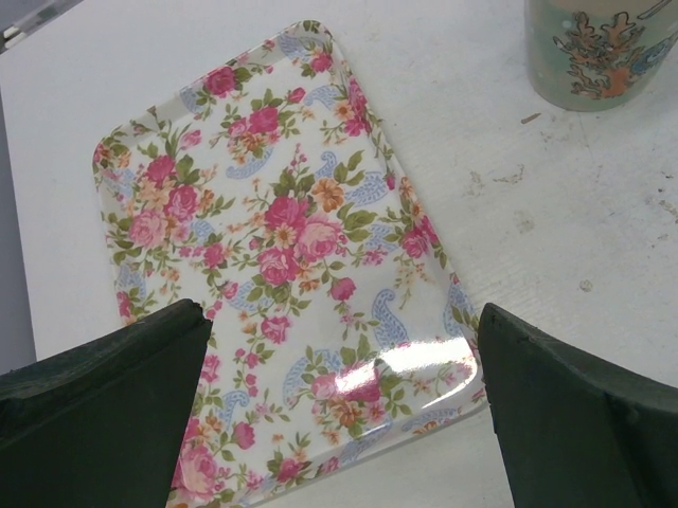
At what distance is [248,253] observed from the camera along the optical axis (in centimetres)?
31.4

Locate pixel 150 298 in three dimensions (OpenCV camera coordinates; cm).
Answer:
(-13.4, 3.2, 32.9)

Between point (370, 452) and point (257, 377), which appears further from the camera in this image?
point (257, 377)

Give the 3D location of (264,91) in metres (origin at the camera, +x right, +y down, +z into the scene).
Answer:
(-0.057, -0.124, 0.351)

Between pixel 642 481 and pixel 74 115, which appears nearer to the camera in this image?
pixel 642 481

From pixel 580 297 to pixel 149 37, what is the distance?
0.41 m

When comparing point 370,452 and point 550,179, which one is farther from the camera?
point 550,179

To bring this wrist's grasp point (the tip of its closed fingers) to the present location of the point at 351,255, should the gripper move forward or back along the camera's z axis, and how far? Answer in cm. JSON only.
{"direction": "forward", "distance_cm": 14.1}

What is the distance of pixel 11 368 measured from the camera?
0.38 m

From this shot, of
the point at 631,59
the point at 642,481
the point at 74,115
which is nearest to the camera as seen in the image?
the point at 642,481

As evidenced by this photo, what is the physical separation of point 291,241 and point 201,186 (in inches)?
3.55

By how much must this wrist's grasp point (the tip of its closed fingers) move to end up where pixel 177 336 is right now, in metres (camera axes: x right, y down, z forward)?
(-0.044, 0.004, -0.023)

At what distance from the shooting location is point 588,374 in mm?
85

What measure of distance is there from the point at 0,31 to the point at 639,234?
0.64 metres

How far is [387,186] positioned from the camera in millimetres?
296

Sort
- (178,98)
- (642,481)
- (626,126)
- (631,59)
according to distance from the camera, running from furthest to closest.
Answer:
(178,98)
(626,126)
(631,59)
(642,481)

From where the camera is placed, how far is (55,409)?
7.7 centimetres

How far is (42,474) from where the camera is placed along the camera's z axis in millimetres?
74

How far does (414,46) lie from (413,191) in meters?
0.11

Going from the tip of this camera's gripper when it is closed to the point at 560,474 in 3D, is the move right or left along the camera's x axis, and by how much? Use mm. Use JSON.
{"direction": "right", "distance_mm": 43}

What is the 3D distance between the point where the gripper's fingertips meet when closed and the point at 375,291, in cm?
13.1

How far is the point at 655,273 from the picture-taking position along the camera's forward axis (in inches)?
9.19

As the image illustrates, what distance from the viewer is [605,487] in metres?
0.07

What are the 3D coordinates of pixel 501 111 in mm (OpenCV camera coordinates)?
(103, -90, 288)

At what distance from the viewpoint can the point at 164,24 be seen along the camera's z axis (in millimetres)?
413

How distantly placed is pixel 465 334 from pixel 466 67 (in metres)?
0.18

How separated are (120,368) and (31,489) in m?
0.03
